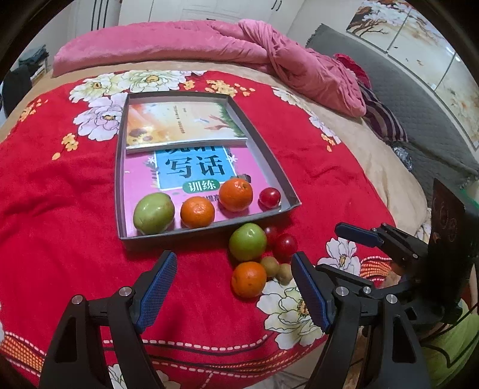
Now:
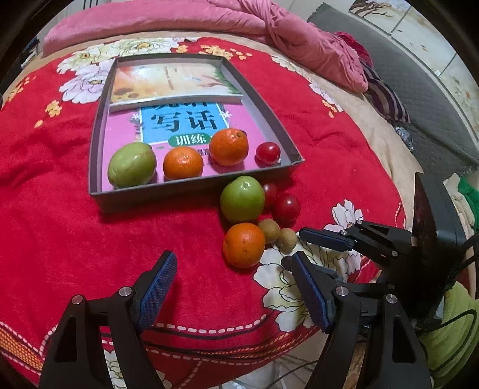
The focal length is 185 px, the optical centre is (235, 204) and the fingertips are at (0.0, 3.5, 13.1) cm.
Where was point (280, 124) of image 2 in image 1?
[280, 168]
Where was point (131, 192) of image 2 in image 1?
[155, 238]
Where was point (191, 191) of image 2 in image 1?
[205, 235]
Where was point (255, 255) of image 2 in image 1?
[258, 288]
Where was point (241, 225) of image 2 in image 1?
[246, 264]
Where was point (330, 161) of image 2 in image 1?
[327, 197]
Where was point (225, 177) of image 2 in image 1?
[233, 225]
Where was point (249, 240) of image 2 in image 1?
[253, 276]
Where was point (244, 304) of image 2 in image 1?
[249, 326]
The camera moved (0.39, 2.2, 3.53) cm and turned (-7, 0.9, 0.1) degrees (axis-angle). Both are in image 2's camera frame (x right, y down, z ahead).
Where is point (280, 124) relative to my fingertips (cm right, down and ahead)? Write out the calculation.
Match in image 1: (280, 168)
Lens distortion: too large to triangulate
Depth by eye ≈ 23.0 cm
Right of the camera ≈ 6.0 cm
Down from the camera ≈ -11.0 cm
Offset = (right, down, depth) − fingertips = (6.0, -11.0, 23.0) − (0.0, 3.5, 13.1) = (6.0, -14.5, 9.9) cm
Would closing now pinch that exact spot? no
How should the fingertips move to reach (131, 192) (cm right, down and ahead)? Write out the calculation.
Match in image 1: (155, 238)
Lens distortion: too large to triangulate
Depth by eye ≈ 13.1 cm
Right of the camera ≈ -8.4 cm
Down from the camera ≈ -1.0 cm
Offset = (right, down, depth) − fingertips = (-8.4, -1.0, 13.1) − (0.0, 3.5, 13.1) = (-8.4, -4.5, 0.0) cm
Would closing now pinch that exact spot? no
